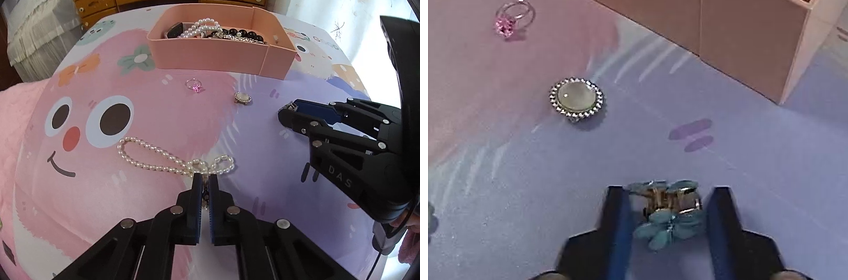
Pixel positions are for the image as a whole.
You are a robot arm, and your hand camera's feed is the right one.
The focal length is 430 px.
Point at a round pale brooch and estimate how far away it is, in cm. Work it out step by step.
Position in the image: (577, 99)
Edge pixels: (561, 114), (593, 82)
Apparent span = sqrt((593 - 561)^2 + (114 - 82)^2) = 45 px
Physical span ≈ 1.7 cm
Depth = focal length * physical span / apparent span = 430 * 1.7 / 45 = 16.2 cm
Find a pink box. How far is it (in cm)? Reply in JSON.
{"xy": [773, 44], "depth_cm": 13.1}
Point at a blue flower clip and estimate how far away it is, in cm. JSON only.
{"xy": [667, 212], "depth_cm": 12.7}
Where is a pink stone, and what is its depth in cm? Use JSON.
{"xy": [507, 23], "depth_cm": 18.1}
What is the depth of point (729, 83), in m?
0.159
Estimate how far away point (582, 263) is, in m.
0.088
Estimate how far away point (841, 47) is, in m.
0.166
